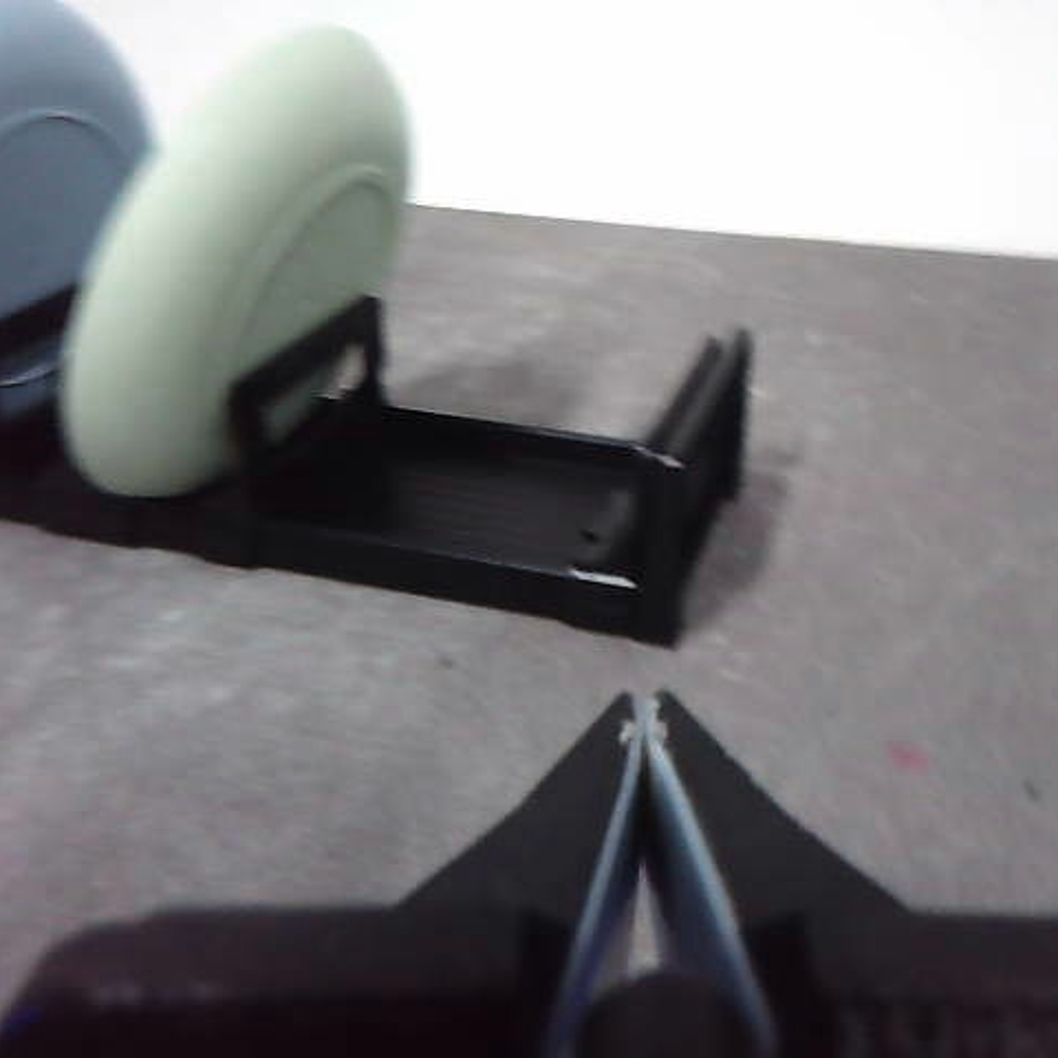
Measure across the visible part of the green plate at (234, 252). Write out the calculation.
Real span ≈ 17.7 cm
Edges: (66, 447), (392, 79)
Span in pixels = √((392 − 66)² + (447 − 79)²) = 492 px
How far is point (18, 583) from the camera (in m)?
0.388
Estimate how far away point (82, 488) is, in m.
0.404
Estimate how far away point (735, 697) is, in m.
0.336
